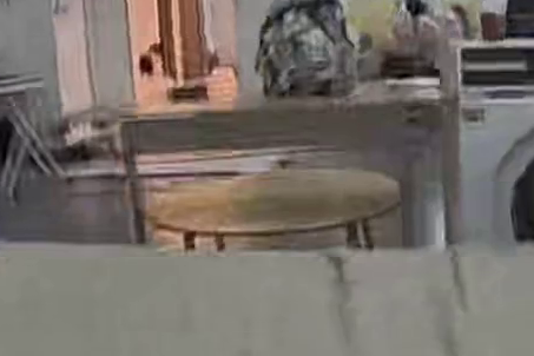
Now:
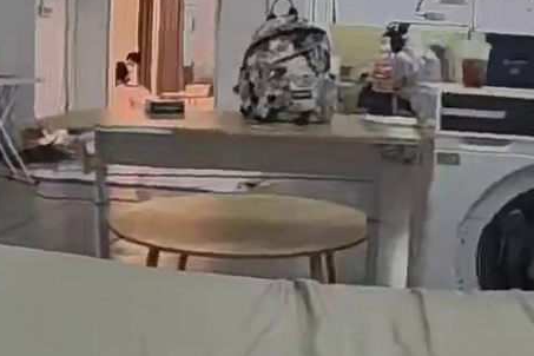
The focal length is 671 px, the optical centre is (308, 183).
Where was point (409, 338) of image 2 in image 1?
[444, 298]
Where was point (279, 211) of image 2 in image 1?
[311, 185]
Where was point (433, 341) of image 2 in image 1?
[468, 299]
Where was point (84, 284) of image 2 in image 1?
[113, 273]
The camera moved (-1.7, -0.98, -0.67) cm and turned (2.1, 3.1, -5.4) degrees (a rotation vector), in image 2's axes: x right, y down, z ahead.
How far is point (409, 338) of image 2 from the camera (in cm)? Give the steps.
Match in image 1: (444, 298)
Lens distortion: small
Corrected for the turn = (444, 298) rotated by (-2.1, -3.1, 5.4) degrees = (395, 333)
Disparity in x = 395 - 409 = -14 px
Pixels from centre = 395 - 308 = 87 px
Depth = (focal length * move right - pixels from centre * move ahead) / disparity = (671 * (-1.7) - 87 * (-0.67)) / (-14) = (-1140.7 - (-58.29)) / (-14) = -1082.41 / (-14) = 77.3 cm
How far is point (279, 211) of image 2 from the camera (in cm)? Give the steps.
Match in image 1: (311, 185)
Lens distortion: small
Corrected for the turn = (311, 185) rotated by (-2.1, -3.1, 5.4) degrees = (273, 208)
Disparity in x = 273 - 279 = -6 px, too small to triangulate
Depth by eye ≈ 203.4 cm
